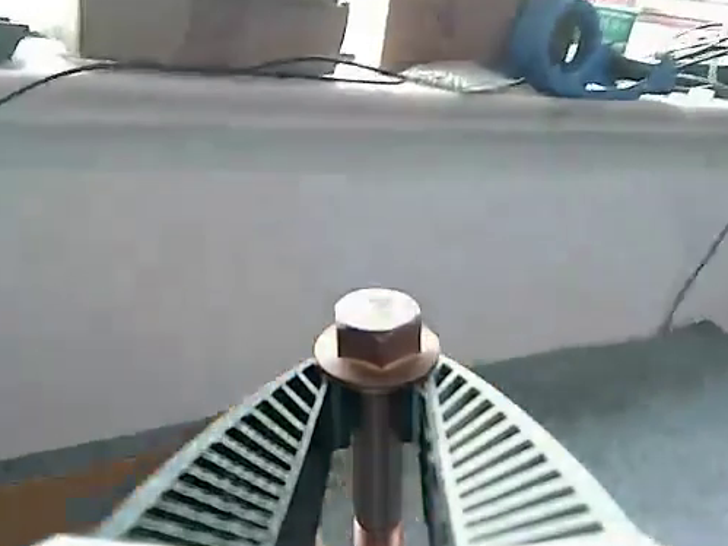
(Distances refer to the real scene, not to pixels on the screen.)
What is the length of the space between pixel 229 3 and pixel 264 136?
3.79 inches

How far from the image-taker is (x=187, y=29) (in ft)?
1.169

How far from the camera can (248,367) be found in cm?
50.4

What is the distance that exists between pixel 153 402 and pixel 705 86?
0.621m

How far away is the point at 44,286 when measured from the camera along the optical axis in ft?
1.368

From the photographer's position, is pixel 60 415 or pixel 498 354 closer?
pixel 60 415

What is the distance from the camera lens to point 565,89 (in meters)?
0.537

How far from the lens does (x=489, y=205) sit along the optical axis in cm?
55.5

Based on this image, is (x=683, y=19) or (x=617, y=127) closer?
(x=617, y=127)

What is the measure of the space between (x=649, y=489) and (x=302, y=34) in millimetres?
421

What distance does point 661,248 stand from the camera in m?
0.687

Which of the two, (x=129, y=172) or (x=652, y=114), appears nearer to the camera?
(x=129, y=172)

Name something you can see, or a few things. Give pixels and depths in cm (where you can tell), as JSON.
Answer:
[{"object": "bolt", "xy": [375, 354]}, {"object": "white wall", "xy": [365, 237], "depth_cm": 50.9}]

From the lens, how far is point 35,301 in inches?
16.47

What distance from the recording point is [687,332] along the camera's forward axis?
80.0 cm

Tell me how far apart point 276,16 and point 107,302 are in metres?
0.212

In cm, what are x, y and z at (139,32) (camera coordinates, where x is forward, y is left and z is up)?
(34.7, 11.7, 12.5)

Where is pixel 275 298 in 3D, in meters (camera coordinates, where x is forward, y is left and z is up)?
(0.492, 0.066, -0.019)
